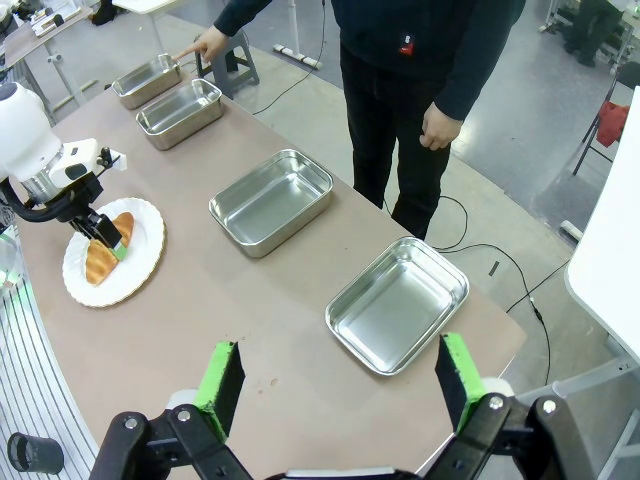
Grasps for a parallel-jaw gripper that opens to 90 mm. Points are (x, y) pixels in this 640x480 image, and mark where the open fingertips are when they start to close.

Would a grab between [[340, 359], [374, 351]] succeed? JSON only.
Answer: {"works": false, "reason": "off_balance"}

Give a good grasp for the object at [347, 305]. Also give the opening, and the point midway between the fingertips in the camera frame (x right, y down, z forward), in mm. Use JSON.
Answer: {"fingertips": [[366, 255], [394, 279]], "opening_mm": 54, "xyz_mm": [86, 29, 520]}

